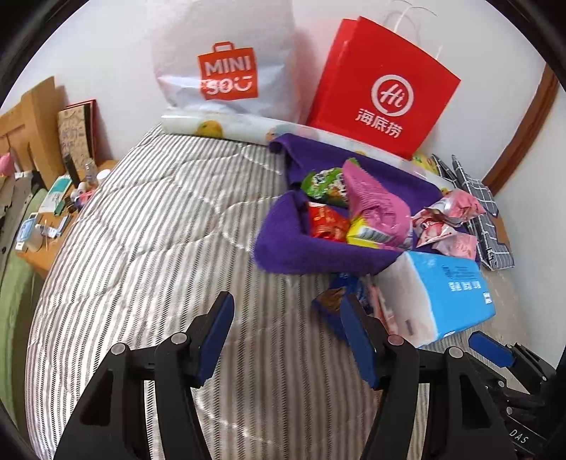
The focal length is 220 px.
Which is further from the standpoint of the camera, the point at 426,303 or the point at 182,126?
the point at 182,126

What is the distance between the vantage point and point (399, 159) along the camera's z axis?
35.6 centimetres

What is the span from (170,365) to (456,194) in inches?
13.37

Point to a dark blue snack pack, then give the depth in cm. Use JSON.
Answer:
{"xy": [334, 301], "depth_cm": 17.7}

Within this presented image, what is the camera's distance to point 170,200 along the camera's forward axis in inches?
8.34

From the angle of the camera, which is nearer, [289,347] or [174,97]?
[289,347]

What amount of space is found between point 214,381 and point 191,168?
9.57 inches

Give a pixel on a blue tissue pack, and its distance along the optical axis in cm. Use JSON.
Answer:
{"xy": [442, 297], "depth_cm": 14.9}

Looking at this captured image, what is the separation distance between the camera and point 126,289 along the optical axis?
0.14 m

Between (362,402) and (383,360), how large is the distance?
0.11m

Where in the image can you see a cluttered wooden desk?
[46,216]

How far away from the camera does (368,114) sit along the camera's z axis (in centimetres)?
33.3

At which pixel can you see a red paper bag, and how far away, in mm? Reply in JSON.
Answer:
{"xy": [382, 88], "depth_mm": 288}

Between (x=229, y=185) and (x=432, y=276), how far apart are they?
0.24 m

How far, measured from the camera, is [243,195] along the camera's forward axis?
0.25m

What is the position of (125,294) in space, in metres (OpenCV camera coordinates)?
(-0.133, 0.044, 0.138)

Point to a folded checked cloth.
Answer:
[485, 216]

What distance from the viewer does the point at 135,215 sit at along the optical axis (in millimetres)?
187

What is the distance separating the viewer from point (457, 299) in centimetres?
15.3

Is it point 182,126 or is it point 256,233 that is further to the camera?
point 182,126

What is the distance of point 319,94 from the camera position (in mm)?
352

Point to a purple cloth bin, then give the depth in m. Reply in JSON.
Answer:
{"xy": [283, 244], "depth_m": 0.179}

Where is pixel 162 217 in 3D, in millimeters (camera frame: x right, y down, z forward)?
(-127, -24, 196)
